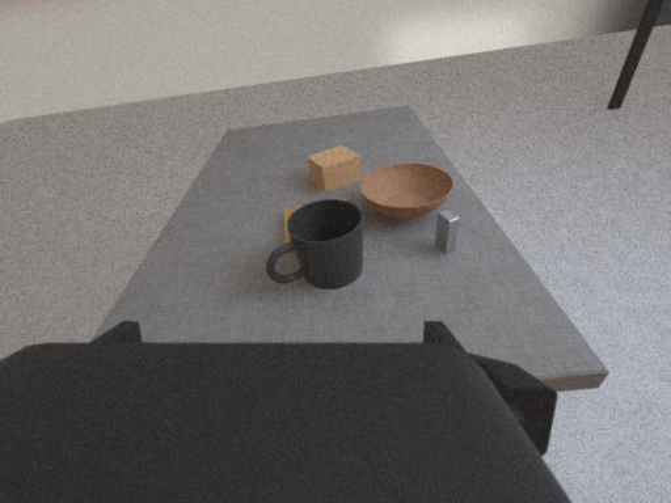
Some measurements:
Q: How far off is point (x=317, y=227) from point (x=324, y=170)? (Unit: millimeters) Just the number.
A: 160
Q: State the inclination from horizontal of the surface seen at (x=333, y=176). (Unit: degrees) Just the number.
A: 90
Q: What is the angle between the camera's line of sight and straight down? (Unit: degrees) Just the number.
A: 51
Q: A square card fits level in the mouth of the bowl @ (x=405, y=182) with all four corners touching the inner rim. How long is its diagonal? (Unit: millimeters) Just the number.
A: 129
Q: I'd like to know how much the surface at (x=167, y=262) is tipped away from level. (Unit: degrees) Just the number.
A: 0
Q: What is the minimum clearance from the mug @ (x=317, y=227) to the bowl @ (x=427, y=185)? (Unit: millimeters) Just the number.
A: 54
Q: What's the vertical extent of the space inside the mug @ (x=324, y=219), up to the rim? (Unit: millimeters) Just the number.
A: 71
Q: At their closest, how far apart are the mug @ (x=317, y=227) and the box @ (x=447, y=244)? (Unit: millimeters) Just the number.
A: 94
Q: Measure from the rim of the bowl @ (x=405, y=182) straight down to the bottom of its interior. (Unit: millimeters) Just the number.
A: 38
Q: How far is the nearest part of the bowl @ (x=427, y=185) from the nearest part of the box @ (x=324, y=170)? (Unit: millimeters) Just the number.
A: 61
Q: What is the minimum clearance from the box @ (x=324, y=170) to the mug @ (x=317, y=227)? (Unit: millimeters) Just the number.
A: 153
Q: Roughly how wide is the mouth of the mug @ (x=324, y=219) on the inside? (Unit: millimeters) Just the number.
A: 84
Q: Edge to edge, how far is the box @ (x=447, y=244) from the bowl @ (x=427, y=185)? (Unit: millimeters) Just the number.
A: 29
